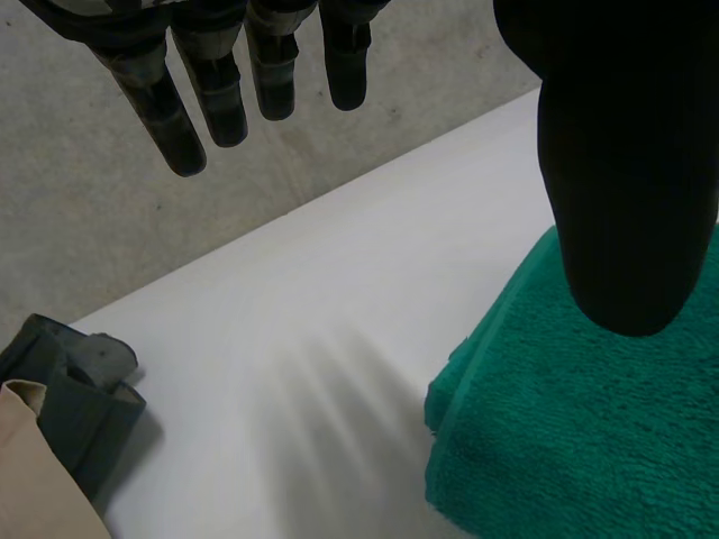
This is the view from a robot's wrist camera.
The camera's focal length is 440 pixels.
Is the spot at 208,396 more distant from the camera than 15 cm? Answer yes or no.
Yes
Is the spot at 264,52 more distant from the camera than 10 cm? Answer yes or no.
Yes
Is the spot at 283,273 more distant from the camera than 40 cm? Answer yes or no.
Yes
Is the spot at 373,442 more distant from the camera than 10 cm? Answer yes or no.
Yes
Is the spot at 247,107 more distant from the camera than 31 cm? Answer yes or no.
Yes
